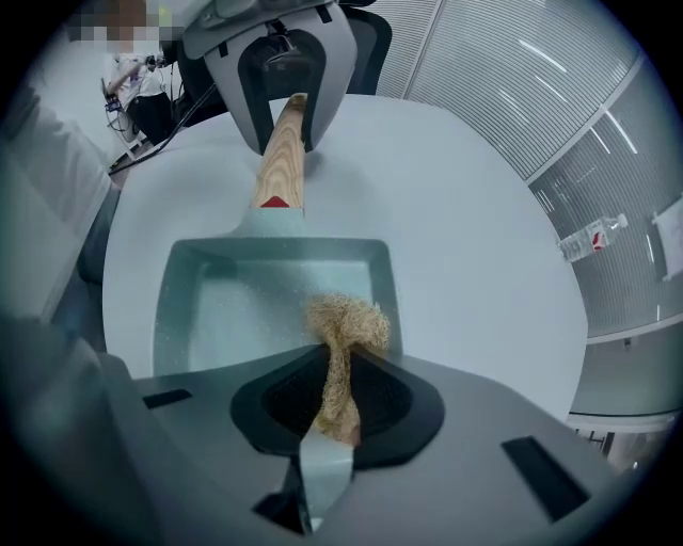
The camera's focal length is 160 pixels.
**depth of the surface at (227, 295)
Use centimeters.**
10.7 centimeters

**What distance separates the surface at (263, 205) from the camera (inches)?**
3.7 inches

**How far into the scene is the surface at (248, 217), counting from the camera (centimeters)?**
9.4 centimeters

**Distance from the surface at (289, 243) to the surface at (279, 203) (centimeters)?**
2.8 centimeters

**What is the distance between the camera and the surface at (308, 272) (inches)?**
4.8 inches

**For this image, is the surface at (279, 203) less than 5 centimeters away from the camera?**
no

